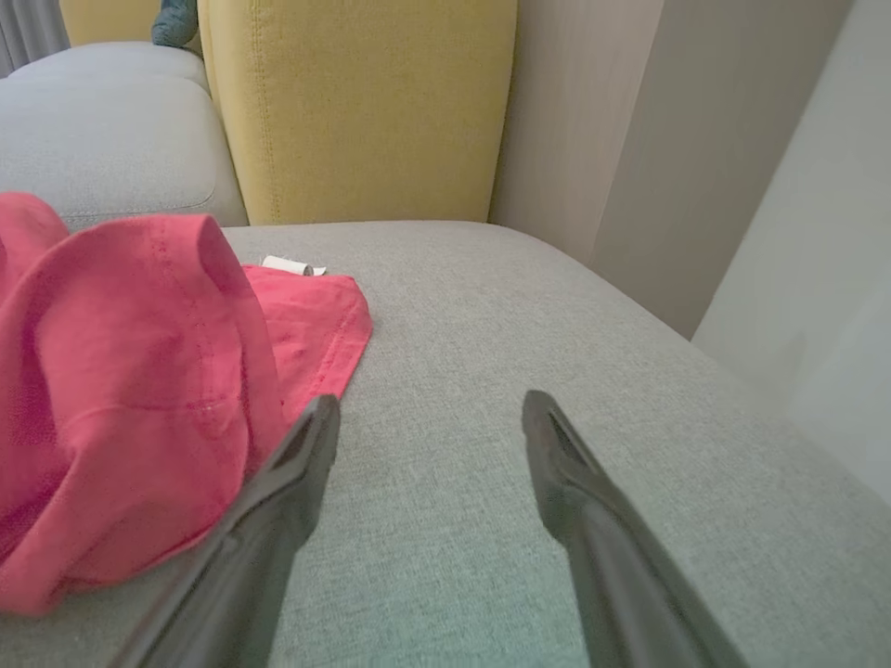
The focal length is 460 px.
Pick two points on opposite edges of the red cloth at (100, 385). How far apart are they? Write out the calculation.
True size ≈ 11.3 cm
Edges: (100, 225), (100, 584)
Size in the image = 584 − 225 = 359 px
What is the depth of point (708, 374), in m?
0.285
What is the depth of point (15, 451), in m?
0.122
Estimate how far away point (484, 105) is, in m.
0.525
